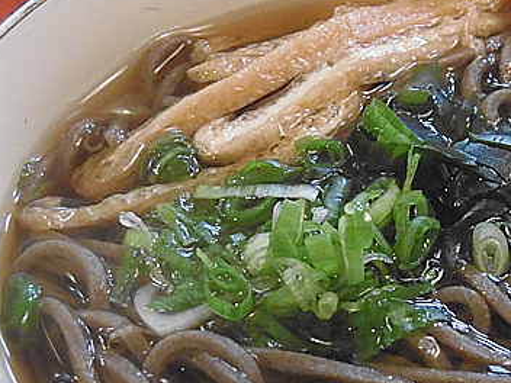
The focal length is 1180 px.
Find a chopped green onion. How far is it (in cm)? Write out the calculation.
Location: (21, 311)
Opposite edges: (19, 350), (22, 273)
Size in pixels = sqrt((22 - 19)^2 + (350 - 273)^2) = 77 px
Actual size ≈ 1.4 cm
Depth = focal length * actual size / size in pixels = 1180 * 1.4 / 77 = 21.5 cm
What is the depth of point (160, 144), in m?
0.242
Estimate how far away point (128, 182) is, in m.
0.239
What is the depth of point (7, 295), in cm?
21.8
